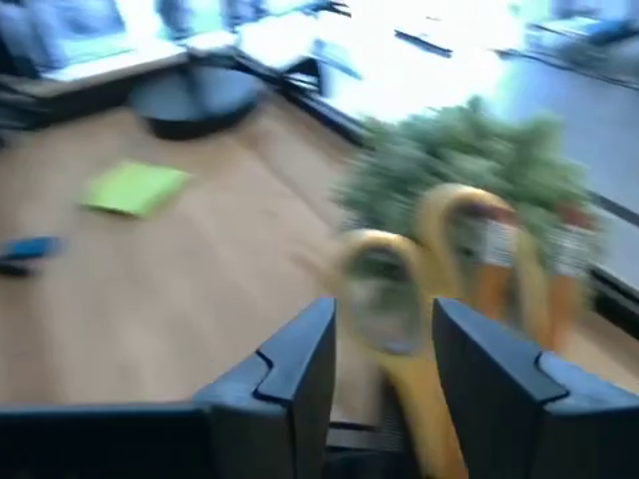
From the look of it, point (294, 366) is 3 in from the camera.
The vector from point (623, 73) to point (248, 406) has a length of 125 in.
The camera is separated from point (623, 73) by 97 in.
Point (83, 149) and point (324, 419) are 21 in apart.
The distance of point (418, 413) from point (272, 186) is about 12 in.
From where the picture was taken, point (83, 149) is about 21 in away.
The distance between the lens and point (324, 419) is 3 in.
